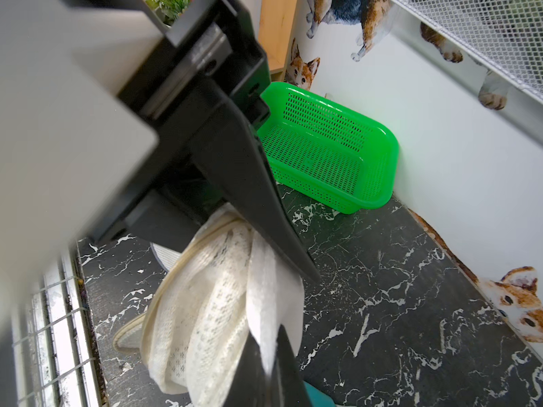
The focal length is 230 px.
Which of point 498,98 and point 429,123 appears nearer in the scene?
point 498,98

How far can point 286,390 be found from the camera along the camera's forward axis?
60 mm

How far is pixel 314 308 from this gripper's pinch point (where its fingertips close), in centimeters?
38.3

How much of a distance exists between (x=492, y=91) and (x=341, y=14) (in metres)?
0.398

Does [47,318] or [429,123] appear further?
[429,123]

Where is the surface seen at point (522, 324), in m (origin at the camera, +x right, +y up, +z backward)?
(0.548, -0.247, -0.504)

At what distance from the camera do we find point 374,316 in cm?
45.4

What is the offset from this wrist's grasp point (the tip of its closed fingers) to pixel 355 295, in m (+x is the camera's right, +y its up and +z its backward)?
(0.172, -0.124, -0.373)

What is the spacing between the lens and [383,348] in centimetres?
42.7

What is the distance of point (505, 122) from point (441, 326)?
1.253ft

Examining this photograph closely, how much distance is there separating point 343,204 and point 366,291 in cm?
17.9

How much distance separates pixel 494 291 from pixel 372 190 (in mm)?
348

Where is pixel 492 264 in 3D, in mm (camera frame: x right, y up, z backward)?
(494, -126, -514)

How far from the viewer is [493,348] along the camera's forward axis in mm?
464

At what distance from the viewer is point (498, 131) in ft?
1.426

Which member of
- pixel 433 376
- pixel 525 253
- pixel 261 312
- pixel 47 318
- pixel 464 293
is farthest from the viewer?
pixel 464 293

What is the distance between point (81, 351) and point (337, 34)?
86.3cm

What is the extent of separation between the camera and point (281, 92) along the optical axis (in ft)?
2.068

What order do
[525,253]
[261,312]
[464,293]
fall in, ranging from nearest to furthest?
1. [261,312]
2. [525,253]
3. [464,293]

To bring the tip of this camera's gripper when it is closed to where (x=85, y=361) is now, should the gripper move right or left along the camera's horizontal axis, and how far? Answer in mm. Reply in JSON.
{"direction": "left", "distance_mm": 286}

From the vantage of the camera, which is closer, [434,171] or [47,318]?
[47,318]

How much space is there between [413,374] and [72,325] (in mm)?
592

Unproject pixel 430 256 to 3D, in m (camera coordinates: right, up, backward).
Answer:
(0.378, -0.119, -0.545)

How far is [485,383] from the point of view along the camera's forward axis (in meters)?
0.429

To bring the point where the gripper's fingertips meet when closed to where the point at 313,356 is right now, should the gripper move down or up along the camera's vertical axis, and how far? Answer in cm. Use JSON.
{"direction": "down", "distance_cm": 20.0}

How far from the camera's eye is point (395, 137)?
0.587 metres

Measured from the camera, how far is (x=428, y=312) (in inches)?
18.76
